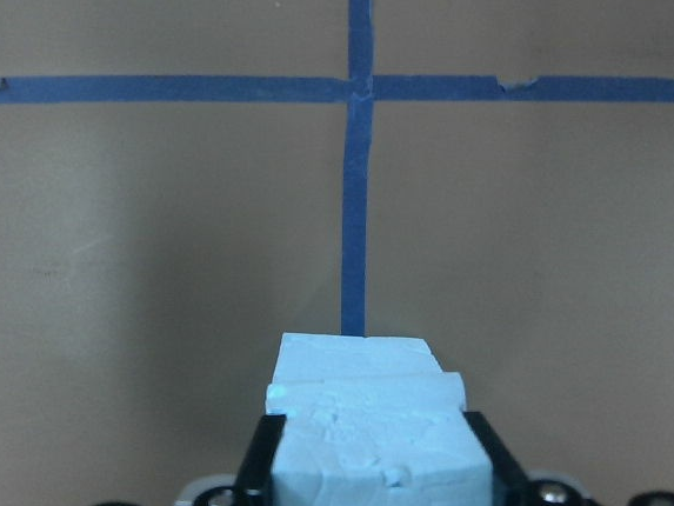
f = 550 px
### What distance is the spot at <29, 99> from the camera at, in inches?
8.2 inches.

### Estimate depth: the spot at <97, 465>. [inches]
9.5 inches.

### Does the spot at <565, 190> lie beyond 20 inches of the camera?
No.

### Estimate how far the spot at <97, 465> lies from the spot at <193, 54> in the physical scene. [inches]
7.1 inches.

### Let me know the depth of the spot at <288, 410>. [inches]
6.5 inches.

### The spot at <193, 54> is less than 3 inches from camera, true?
No.

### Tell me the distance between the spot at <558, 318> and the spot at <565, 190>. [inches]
2.2 inches.

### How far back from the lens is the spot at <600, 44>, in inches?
8.5 inches.

